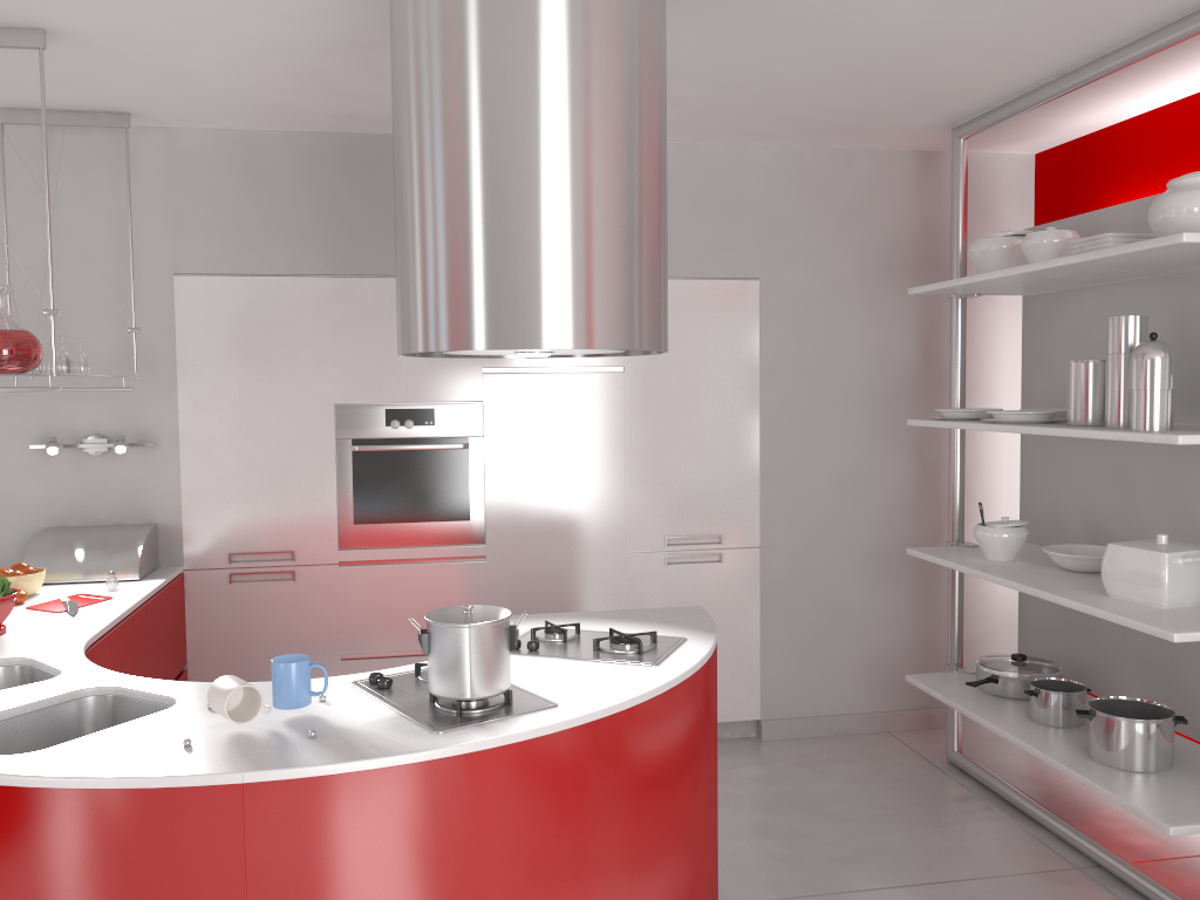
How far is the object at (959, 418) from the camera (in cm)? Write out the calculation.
Edge pixels: (934, 418), (988, 417)
Physical size ≈ 20.7 cm
Size in the image = √((988 − 934)² + (418 − 417)²) = 54 px
Focal length ≈ 1040 px
Depth = focal length × physical size / size in the image = 1040 × 20.7 / 54 = 398.7 cm
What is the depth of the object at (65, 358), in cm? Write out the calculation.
Edge pixels: (62, 336), (65, 374)
Physical size ≈ 13.8 cm
Size in the image = √((65 − 62)² + (374 − 336)²) = 38 px
Depth = focal length × physical size / size in the image = 1040 × 13.8 / 38 = 377.7 cm
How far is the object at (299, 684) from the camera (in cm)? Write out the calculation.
Edge pixels: (272, 681), (327, 681)
Physical size ≈ 11.9 cm
Size in the image = 327 − 272 = 55 px
Depth = focal length × physical size / size in the image = 1040 × 11.9 / 55 = 225.0 cm
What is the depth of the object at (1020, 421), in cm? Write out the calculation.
Edge pixels: (986, 420), (1064, 421)
Physical size ≈ 26.9 cm
Size in the image = √((1064 − 986)² + (421 − 420)²) = 78 px
Depth = focal length × physical size / size in the image = 1040 × 26.9 / 78 = 358.7 cm
